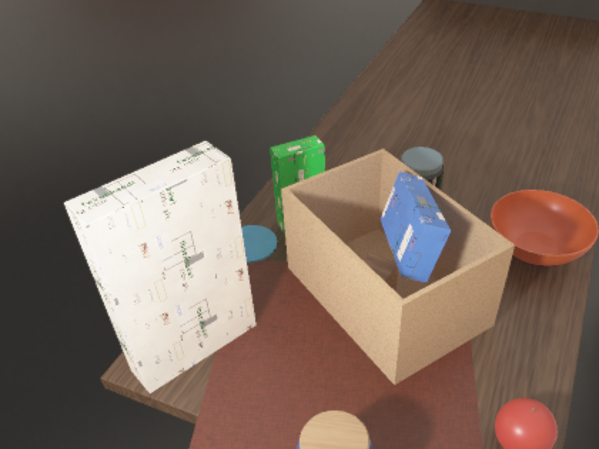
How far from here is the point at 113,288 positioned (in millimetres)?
730

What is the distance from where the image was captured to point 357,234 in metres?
1.094

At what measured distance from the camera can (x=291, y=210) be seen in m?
0.941

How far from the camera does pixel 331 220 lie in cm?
103.5

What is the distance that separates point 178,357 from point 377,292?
0.305 meters

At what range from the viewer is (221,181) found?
76.3 centimetres

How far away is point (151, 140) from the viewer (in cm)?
272.9

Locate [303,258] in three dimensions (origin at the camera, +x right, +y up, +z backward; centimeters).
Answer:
(0.6, -5.6, -97.6)

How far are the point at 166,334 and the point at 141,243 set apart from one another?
16.4 cm

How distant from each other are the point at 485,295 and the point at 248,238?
45.2 cm

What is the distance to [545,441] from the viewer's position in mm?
711

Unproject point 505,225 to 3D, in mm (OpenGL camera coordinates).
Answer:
(379, -3, -1086)

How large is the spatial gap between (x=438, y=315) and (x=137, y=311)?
0.399 metres

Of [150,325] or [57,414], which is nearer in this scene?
[150,325]

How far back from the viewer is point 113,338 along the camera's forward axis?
1851 mm

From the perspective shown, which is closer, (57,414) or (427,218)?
(427,218)
